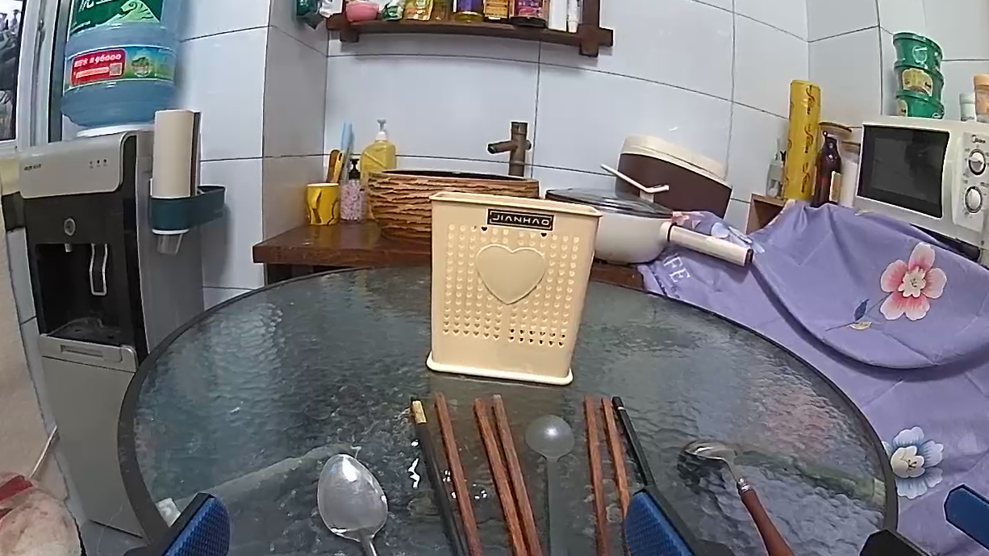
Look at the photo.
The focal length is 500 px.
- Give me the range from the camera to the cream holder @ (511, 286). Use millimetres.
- Around 409 mm.
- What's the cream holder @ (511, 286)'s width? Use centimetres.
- Around 13.0 cm.
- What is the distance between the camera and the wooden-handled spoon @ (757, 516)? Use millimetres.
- Around 245 mm.
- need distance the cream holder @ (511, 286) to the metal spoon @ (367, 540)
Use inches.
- Around 9.7 in.
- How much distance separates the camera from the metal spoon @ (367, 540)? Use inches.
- Around 9.6 in.
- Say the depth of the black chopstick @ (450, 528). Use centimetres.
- Around 25.9 cm.
